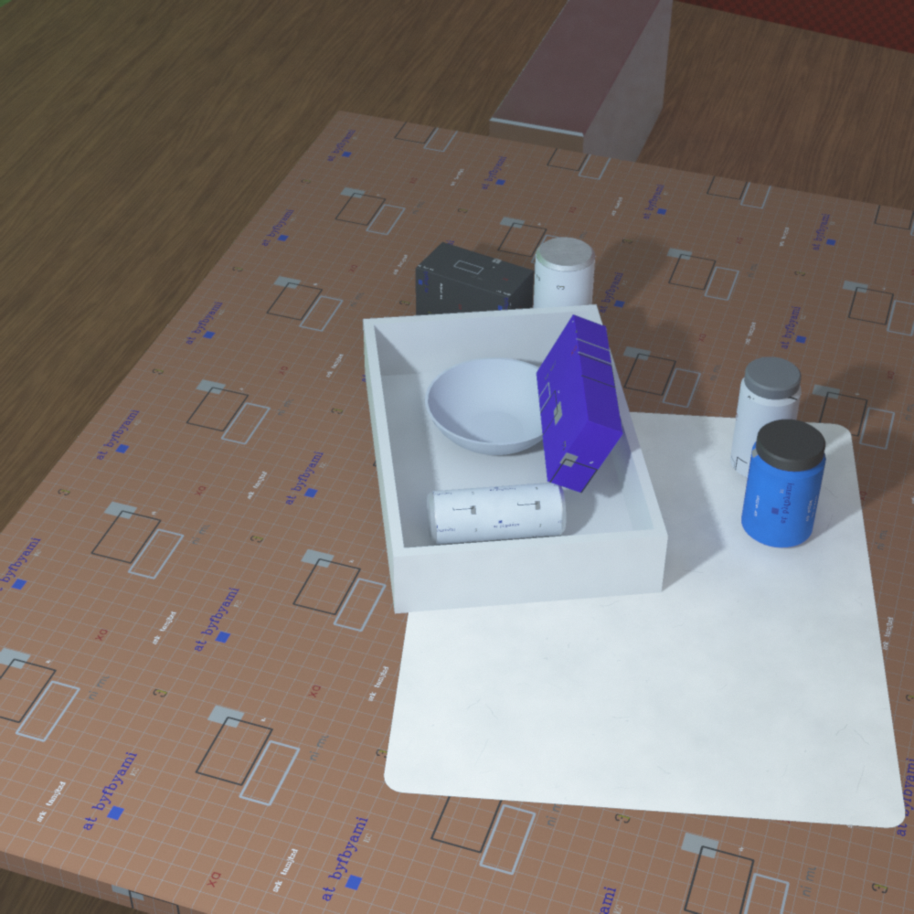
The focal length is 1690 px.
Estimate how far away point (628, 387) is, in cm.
189.5
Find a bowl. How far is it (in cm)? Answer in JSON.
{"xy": [487, 405], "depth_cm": 185.5}
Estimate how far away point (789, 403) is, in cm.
170.5
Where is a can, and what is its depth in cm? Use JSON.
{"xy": [495, 513], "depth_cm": 166.2}
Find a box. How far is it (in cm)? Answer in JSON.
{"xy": [578, 404], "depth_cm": 166.7}
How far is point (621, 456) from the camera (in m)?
1.742
